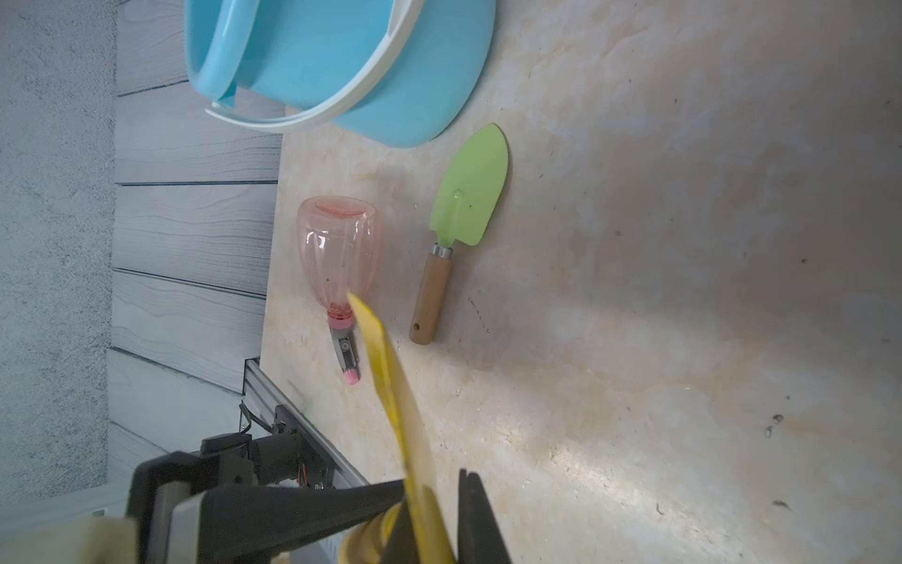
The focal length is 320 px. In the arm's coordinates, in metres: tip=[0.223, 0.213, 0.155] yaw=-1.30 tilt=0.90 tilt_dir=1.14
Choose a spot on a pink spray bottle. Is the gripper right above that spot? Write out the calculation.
Pink spray bottle: pixel (338, 244)
Going straight down, the gripper lands at: (604, 402)
Error right in the picture ~ -0.210 m
Error up in the picture ~ 0.112 m
Picture right, in the arm's axes = (cos(yaw), sin(yaw)) = (cos(-1.30), sin(-1.30)) = (0.267, -0.964)
Picture up, in the arm's axes = (-sin(yaw), cos(yaw)) = (0.964, 0.267)
Move = error right * picture right + error up * picture up = -0.210 * (0.267, -0.964) + 0.112 * (0.964, 0.267) = (0.052, 0.232) m
Goal = tip + move = (0.223, 0.213) + (0.052, 0.232) = (0.275, 0.445) m
Length of the move = sqrt(0.052**2 + 0.232**2) = 0.238 m
Lined up (within 0.02 m)? 0.238 >= 0.02, so no
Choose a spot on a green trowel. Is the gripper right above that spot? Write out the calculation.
Green trowel: pixel (468, 195)
Going straight down, the gripper lands at: (604, 402)
Error right in the picture ~ -0.098 m
Error up in the picture ~ 0.143 m
Picture right, in the arm's axes = (cos(yaw), sin(yaw)) = (cos(-1.30), sin(-1.30)) = (0.267, -0.964)
Picture up, in the arm's axes = (-sin(yaw), cos(yaw)) = (0.964, 0.267)
Move = error right * picture right + error up * picture up = -0.098 * (0.267, -0.964) + 0.143 * (0.964, 0.267) = (0.112, 0.133) m
Goal = tip + move = (0.223, 0.213) + (0.112, 0.133) = (0.335, 0.346) m
Length of the move = sqrt(0.112**2 + 0.133**2) = 0.174 m
Lined up (within 0.02 m)? 0.174 >= 0.02, so no
